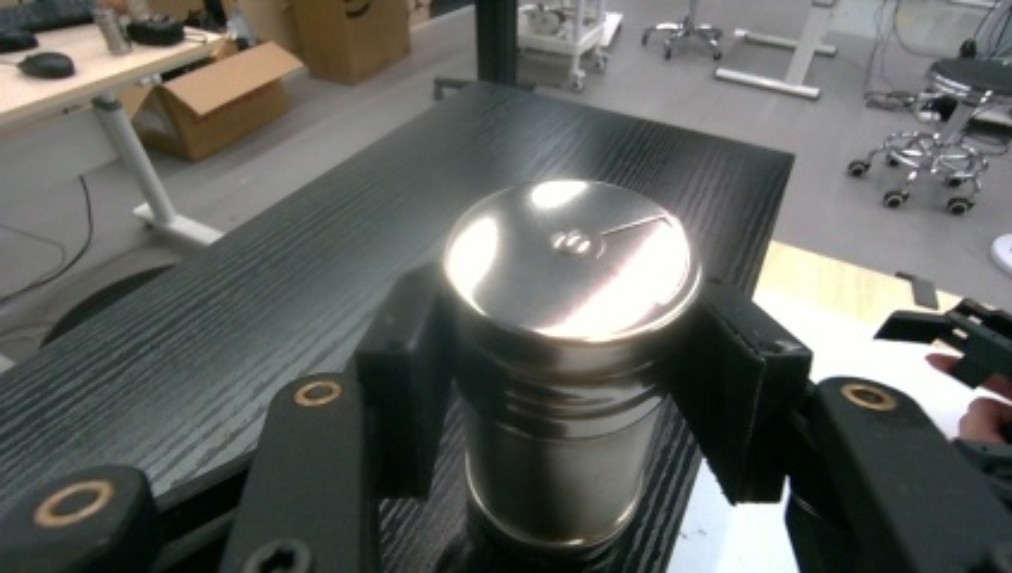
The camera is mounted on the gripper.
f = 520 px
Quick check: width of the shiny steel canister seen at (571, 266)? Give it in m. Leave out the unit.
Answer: 0.029
